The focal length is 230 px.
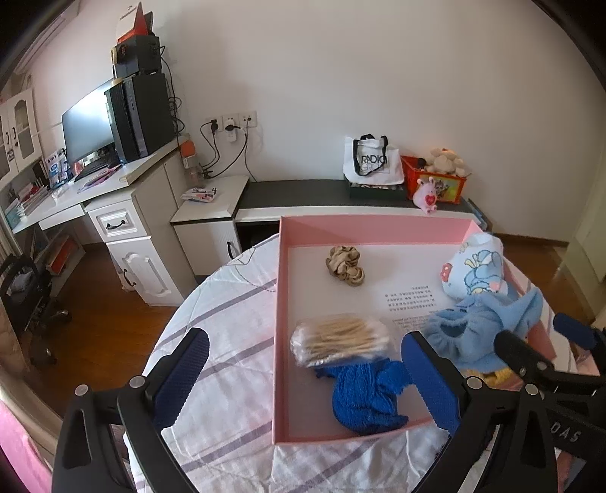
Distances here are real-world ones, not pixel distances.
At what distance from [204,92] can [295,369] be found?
1574 millimetres

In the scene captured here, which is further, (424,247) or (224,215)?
(224,215)

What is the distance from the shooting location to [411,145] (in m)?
1.307

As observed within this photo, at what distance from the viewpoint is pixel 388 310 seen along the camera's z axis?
0.314 meters

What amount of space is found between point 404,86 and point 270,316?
1.517 m

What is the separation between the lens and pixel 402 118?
119.0cm

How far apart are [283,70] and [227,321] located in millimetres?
1404

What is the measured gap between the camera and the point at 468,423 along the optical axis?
0.045m

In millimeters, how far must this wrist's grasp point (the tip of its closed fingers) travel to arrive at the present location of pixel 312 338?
121

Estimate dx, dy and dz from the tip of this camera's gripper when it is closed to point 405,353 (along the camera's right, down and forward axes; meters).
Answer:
(0.052, 0.008, -0.027)

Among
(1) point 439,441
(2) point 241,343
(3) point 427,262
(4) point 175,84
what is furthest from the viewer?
(4) point 175,84

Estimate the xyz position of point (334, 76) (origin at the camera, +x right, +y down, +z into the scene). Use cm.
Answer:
(19.1, -109.8, 104.6)

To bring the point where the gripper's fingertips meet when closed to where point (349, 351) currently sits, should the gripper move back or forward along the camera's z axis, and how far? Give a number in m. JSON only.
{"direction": "forward", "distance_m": 0.102}

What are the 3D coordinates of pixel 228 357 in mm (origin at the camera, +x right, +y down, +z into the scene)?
(-87, 110, 263)

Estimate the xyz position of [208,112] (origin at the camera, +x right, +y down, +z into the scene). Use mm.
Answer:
(-582, -966, 1191)

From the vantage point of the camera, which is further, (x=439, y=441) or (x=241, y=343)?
(x=241, y=343)

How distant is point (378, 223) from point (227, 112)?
132.6 centimetres

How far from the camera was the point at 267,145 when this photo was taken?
1377 millimetres

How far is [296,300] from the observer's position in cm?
33.3

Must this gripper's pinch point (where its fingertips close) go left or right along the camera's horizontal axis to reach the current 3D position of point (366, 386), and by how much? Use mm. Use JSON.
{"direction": "right", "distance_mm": 68}

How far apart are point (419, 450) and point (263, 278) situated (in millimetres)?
318

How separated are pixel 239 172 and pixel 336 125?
0.719m

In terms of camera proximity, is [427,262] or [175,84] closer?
[427,262]

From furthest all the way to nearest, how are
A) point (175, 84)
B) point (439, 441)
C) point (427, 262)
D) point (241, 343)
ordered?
point (175, 84) → point (427, 262) → point (241, 343) → point (439, 441)

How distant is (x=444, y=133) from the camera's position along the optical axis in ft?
3.963

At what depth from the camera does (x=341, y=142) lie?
1.347 metres

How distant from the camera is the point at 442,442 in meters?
0.169
